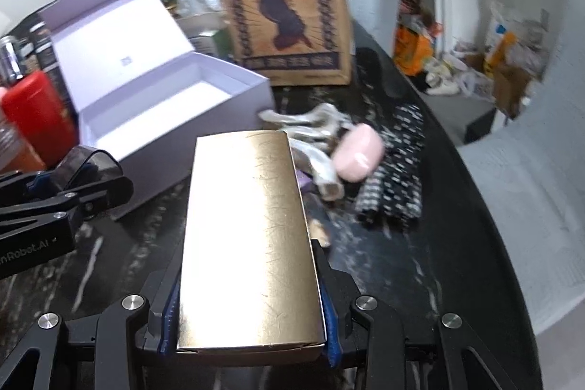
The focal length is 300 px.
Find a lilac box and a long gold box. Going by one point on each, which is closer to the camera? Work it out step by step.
Lilac box: pixel (165, 113), depth ≈ 44.3 cm
Long gold box: pixel (246, 237), depth ≈ 10.1 cm
Compare the depths: 10.1 < 44.3
Closer: long gold box
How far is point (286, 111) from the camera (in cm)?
36.4
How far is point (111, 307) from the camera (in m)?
0.07
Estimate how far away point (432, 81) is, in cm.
152.9
